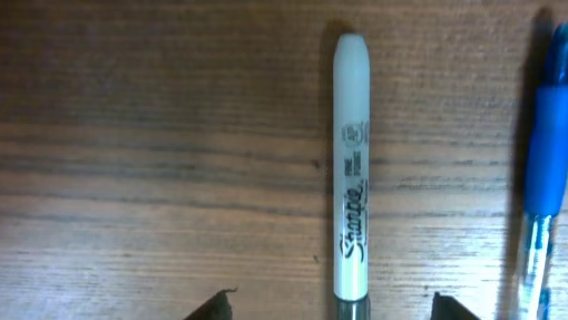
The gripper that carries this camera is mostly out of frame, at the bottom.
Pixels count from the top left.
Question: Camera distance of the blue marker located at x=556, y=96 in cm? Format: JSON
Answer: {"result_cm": 10.6}

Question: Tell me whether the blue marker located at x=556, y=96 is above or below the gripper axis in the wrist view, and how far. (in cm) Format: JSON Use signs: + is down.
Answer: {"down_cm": -5.0}

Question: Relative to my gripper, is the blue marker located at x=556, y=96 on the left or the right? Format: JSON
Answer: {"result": "right"}

